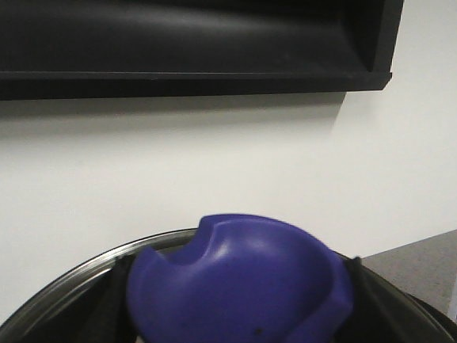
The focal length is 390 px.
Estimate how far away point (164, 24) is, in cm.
38.1
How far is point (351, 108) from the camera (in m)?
0.573
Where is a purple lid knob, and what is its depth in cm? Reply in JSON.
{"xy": [248, 302], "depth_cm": 10.0}
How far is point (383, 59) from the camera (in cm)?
49.5
